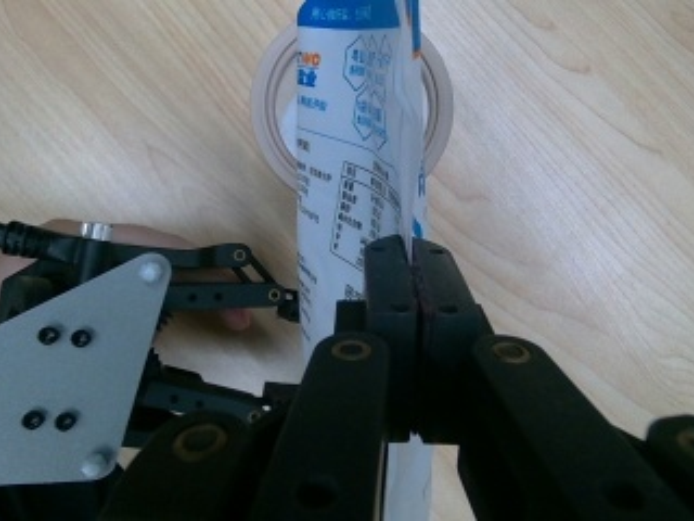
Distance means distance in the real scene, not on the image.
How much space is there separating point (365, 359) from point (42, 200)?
278mm

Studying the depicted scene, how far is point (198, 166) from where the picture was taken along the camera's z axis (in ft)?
0.91

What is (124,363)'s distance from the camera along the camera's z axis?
13.3cm

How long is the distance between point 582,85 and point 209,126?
8.66 inches

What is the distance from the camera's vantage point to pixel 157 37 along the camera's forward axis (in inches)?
10.80

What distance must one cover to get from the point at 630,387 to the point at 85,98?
0.36m

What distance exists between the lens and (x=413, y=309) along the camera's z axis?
0.270 ft

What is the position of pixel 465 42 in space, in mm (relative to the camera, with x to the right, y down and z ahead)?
(69, -127, 272)

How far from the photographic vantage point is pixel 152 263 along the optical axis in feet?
0.43

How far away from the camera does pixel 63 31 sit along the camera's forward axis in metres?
0.28

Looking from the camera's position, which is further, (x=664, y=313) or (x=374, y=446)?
(x=664, y=313)

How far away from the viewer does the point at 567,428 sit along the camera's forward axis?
5.6 cm

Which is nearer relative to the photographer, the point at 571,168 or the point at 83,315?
the point at 83,315

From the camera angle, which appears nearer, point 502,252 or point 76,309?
point 76,309

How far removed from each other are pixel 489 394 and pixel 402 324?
0.065 feet

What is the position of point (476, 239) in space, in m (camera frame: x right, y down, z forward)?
(0.076, -0.012, 0.275)

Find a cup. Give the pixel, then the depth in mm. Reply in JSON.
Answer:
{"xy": [276, 87], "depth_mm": 185}

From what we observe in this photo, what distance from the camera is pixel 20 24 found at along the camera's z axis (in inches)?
10.83
